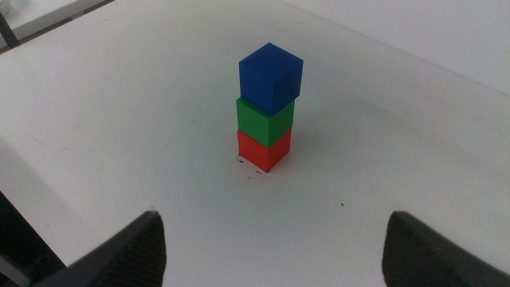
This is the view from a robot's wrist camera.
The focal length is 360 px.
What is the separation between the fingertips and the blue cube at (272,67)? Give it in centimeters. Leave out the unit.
27.8
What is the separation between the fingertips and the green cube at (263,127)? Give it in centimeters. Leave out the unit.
29.5
